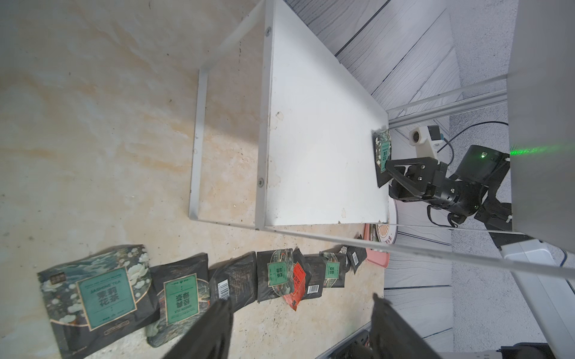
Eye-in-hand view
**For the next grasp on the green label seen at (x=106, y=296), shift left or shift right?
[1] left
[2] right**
1

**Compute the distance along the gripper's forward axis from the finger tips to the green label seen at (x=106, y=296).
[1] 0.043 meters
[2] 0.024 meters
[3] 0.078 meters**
3

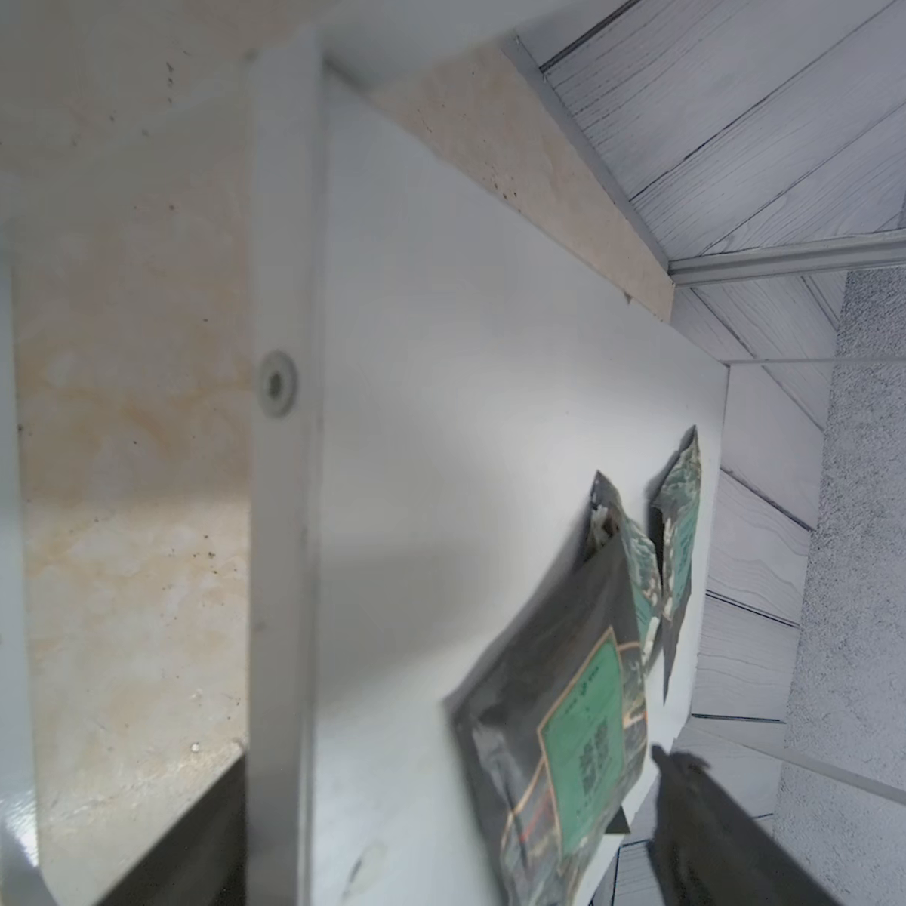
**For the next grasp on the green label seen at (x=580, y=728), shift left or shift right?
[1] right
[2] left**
1

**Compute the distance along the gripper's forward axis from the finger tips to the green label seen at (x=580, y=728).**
0.021 meters

